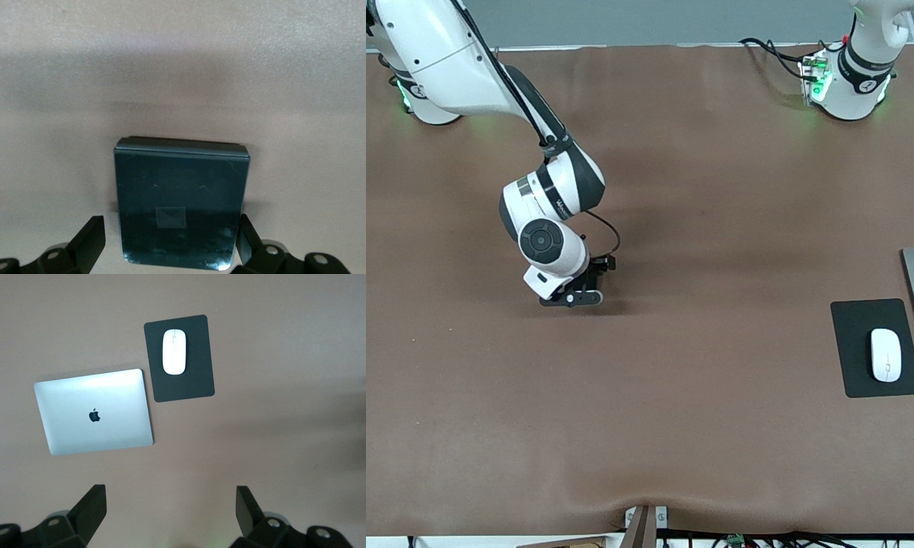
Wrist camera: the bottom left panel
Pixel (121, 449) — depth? 25.0 inches.
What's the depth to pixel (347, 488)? 24.8 inches.
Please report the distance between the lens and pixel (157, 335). 22.5 inches.
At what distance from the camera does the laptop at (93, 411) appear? 24.0 inches.
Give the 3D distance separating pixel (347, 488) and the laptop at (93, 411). 29.5 inches.
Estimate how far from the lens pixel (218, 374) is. 23.1 inches.
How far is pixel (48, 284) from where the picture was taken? 22.1 inches.
